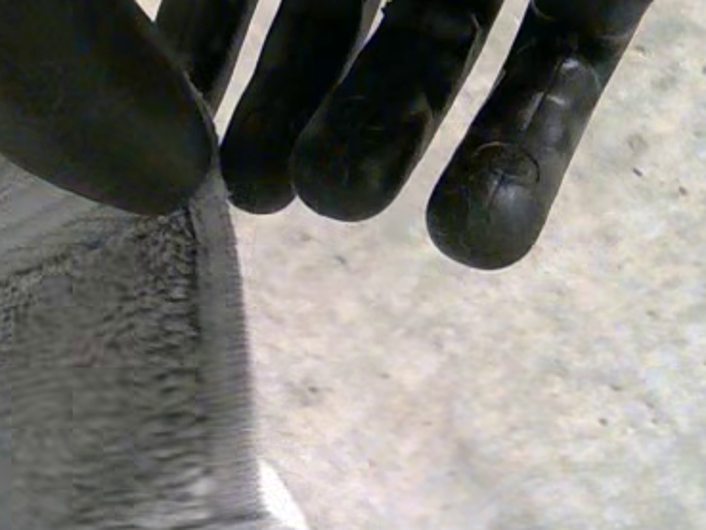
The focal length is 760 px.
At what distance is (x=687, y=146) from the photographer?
57.1 cm

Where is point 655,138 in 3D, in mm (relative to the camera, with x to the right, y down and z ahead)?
(215, -91, 576)

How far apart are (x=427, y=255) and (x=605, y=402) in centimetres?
17.4

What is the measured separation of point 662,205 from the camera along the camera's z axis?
577 millimetres

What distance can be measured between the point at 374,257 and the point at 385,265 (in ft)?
0.04

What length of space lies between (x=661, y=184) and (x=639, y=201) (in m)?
0.02

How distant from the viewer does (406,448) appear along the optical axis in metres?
0.65

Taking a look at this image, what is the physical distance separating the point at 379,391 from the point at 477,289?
120 mm

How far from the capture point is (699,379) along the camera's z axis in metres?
0.57

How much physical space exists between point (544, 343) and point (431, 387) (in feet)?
0.32

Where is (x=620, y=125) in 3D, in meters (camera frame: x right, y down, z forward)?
(0.194, -0.102, 0.582)

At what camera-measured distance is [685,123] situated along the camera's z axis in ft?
1.87

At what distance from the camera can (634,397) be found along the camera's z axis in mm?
590

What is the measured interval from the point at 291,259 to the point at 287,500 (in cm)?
21.7

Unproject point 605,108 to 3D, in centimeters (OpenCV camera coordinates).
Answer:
(18.4, -11.6, 58.5)

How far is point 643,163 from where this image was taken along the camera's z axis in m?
0.58

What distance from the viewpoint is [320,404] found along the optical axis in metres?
0.67

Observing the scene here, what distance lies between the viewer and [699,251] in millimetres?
571
